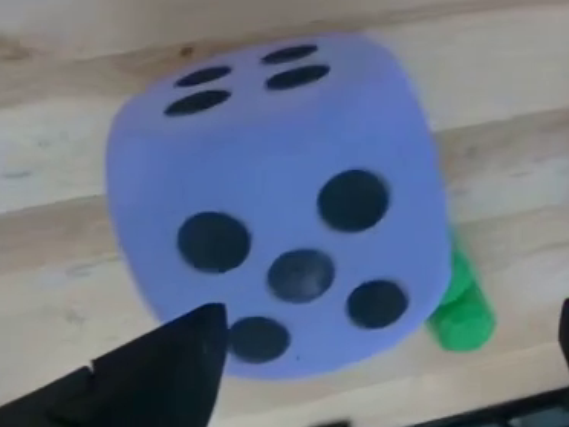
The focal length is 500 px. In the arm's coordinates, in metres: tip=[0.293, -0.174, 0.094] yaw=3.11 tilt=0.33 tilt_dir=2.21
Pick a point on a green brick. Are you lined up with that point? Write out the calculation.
Green brick: pixel (464, 314)
Spot straight below the gripper: (372, 270)
Gap right in the image ≈ 0.052 m
Gap up in the image ≈ -0.067 m
Image right, in the arm's axes = (cos(yaw), sin(yaw)) = (cos(3.11), sin(3.11)) = (-1.000, 0.032)
Image up, in the arm's axes = (-sin(yaw), cos(yaw)) = (-0.032, -1.000)
Move = gap right × image right + gap up × image up = 0.052 × (-1.000, 0.032) + (-0.067) × (-0.032, -1.000) = (-0.050, 0.069) m
Goal = tip + move = (0.293, -0.174) + (-0.050, 0.069) = (0.243, -0.105) m
Distance to move = √((-0.050)² + 0.069²) = 0.085 m
Lined up (within 0.02 m)? 0.085 ≥ 0.02, so no
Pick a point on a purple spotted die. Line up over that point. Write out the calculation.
Purple spotted die: pixel (288, 202)
Spot straight below the gripper: (372, 270)
Gap right in the image ≈ -0.020 m
Gap up in the image ≈ 0.021 m
Image right, in the arm's axes = (cos(yaw), sin(yaw)) = (cos(3.11), sin(3.11)) = (-1.000, 0.032)
Image up, in the arm's axes = (-sin(yaw), cos(yaw)) = (-0.032, -1.000)
Move = gap right × image right + gap up × image up = -0.020 × (-1.000, 0.032) + 0.021 × (-0.032, -1.000) = (0.019, -0.022) m
Goal = tip + move = (0.293, -0.174) + (0.019, -0.022) = (0.312, -0.196) m
Distance to move = √(0.019² + (-0.022)²) = 0.029 m
Lined up to begin with (within 0.02 m)? 0.029 ≥ 0.02, so no
